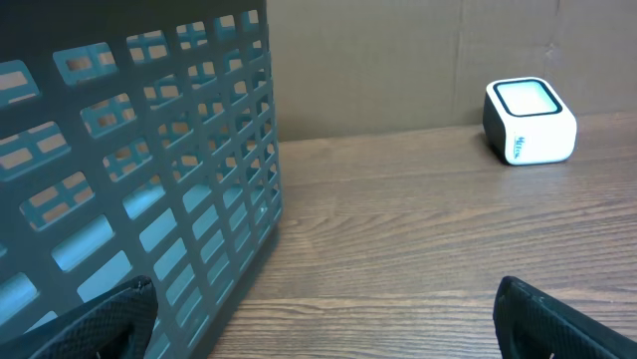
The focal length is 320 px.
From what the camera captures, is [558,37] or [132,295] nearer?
[132,295]

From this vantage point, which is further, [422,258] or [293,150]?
[293,150]

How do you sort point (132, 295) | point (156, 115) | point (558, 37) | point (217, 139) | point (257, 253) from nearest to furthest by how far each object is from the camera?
point (132, 295)
point (156, 115)
point (217, 139)
point (257, 253)
point (558, 37)

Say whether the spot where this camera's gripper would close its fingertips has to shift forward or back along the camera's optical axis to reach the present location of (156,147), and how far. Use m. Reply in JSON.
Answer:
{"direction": "forward", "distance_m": 0.076}

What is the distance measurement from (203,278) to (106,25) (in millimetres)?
169

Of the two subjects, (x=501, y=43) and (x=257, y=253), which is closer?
(x=257, y=253)

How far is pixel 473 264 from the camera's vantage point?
31.3 cm

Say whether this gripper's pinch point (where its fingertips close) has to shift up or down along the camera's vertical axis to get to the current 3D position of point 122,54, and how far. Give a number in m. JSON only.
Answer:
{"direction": "up", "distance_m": 0.090}

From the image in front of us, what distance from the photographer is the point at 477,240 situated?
0.339m

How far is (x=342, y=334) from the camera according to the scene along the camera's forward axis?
26.9cm

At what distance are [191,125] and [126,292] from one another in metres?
0.130

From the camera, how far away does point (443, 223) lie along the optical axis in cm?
37.0

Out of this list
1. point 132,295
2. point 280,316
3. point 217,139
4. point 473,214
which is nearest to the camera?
point 132,295

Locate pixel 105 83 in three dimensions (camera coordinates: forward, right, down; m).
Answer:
(0.138, -0.093, -0.042)

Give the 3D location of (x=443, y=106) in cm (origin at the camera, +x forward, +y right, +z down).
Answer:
(58.6, 22.5, -13.5)

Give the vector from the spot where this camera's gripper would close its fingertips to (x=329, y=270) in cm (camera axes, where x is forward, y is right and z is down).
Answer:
(23.8, 1.1, 5.9)

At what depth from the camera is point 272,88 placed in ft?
0.925

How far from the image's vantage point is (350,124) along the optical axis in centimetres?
62.5

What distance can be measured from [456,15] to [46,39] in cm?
54.7

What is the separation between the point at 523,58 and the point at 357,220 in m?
0.407

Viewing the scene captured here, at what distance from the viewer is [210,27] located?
19.6 cm

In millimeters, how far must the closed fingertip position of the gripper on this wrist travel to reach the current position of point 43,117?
119

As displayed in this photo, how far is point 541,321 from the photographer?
0.230 ft

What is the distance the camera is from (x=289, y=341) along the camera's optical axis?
27.0cm

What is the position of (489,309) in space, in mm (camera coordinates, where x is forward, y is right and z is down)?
(269, 142, 108)

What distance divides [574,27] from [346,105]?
0.377 m

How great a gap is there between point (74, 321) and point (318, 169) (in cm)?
46.0
